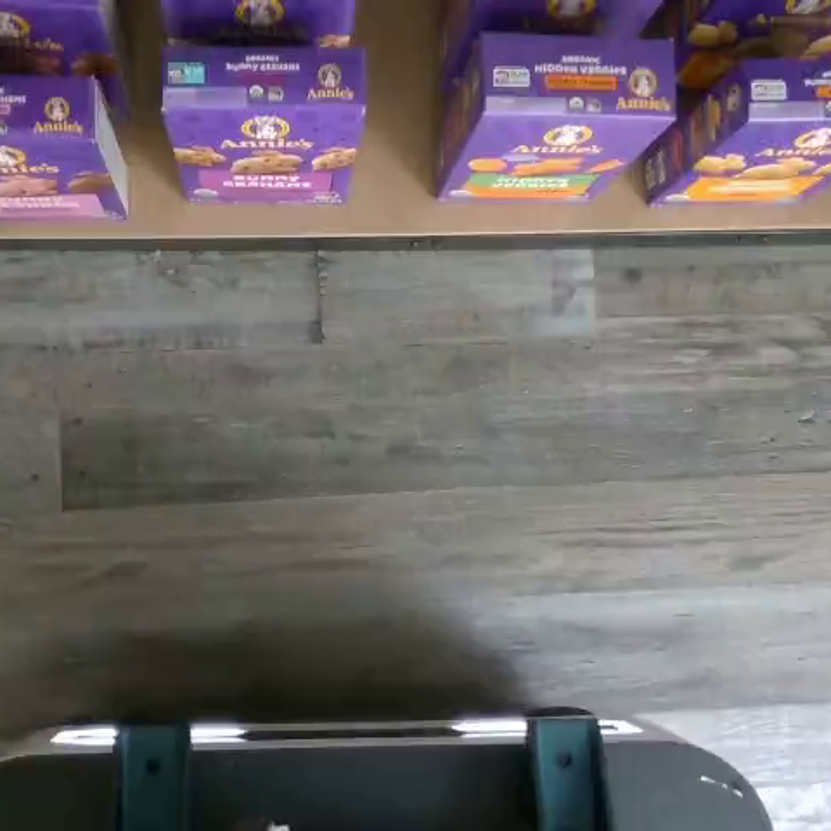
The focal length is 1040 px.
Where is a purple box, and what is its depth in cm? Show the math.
Position in the image: (265, 122)
Opposite edges: (165, 123), (362, 126)
Apparent span = √((362 − 165)² + (126 − 123)²) = 197 px
True span ≈ 13.9 cm
Distance = focal length × true span ÷ apparent span = 1040 × 13.9 ÷ 197 = 73.4 cm
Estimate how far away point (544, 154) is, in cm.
80.3
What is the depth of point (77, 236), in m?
0.90
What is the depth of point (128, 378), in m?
0.96
